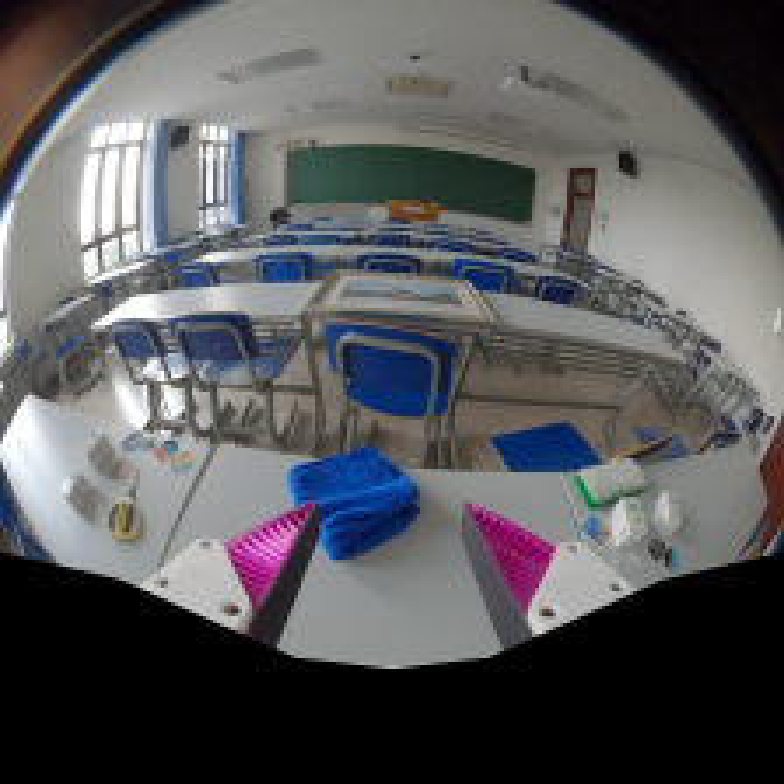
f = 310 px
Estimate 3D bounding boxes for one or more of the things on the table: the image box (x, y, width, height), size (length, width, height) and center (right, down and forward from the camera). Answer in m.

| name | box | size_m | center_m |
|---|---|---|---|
| blue towel | [287, 444, 133, 116] | [0.152, 0.144, 0.050] | [-0.052, 0.142, 0.395] |

